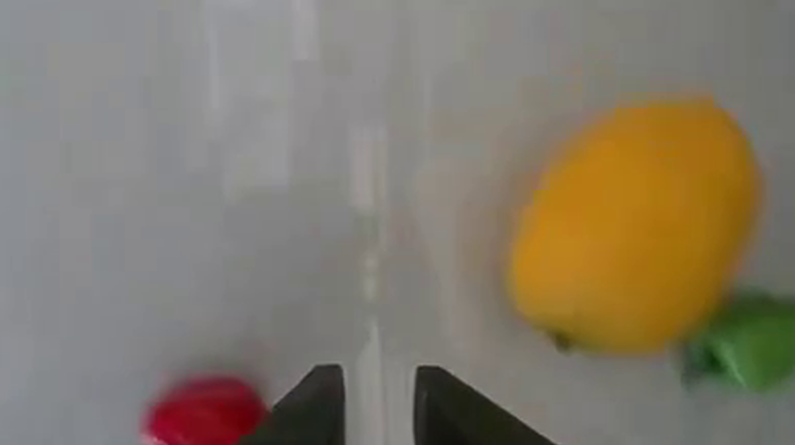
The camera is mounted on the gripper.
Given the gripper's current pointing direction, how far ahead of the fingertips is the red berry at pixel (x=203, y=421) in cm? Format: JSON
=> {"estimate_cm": 6.8}
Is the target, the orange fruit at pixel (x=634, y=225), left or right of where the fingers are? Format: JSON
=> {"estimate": "right"}
